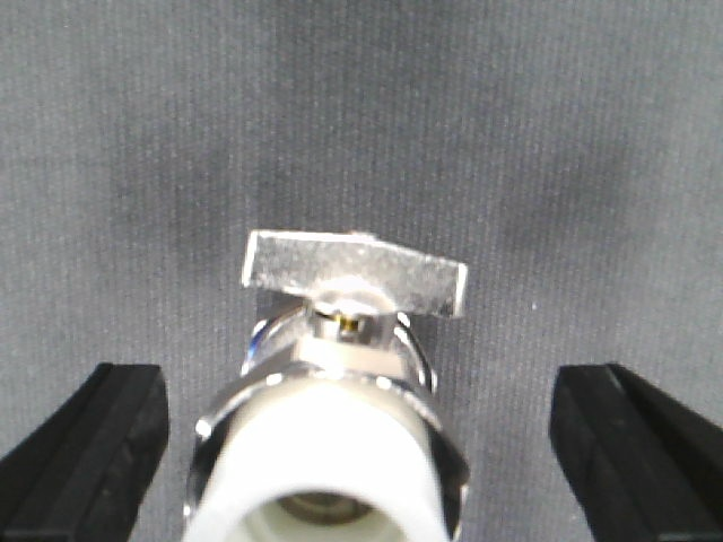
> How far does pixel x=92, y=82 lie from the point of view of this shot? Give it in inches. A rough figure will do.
7
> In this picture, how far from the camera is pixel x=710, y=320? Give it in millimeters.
175
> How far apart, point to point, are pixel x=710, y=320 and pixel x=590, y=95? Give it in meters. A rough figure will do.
0.08
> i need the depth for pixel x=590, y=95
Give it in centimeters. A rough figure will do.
16
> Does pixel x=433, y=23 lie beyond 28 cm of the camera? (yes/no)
No
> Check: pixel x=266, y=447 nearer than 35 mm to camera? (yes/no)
No
